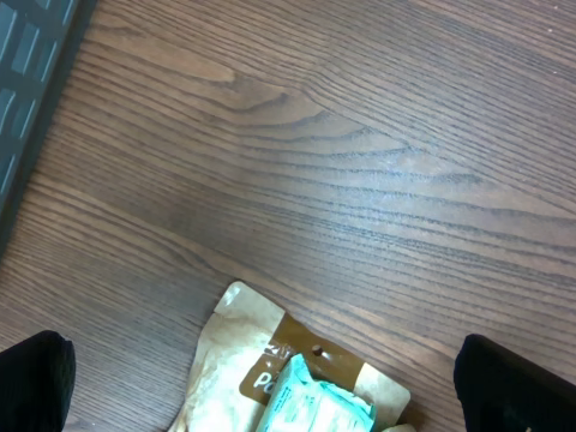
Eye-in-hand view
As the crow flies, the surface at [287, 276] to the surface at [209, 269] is 5.7cm.
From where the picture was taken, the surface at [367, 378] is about 28.6cm away.
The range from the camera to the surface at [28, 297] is 27.3cm.
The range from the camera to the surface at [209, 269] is 27.9cm.
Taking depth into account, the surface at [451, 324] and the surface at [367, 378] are 7.2cm apart.
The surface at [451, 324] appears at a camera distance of 29.1cm.
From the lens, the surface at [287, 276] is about 28.2cm away.
